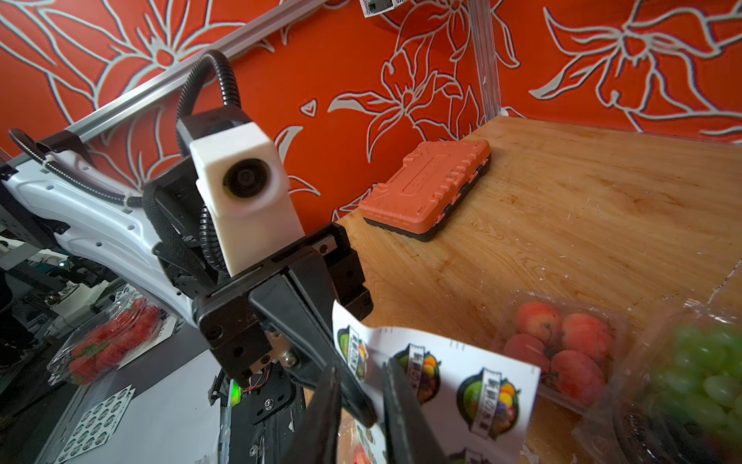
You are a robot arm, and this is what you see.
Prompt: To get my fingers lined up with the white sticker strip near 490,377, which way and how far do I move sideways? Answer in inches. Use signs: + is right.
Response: +1.7

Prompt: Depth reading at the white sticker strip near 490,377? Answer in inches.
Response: 3.4

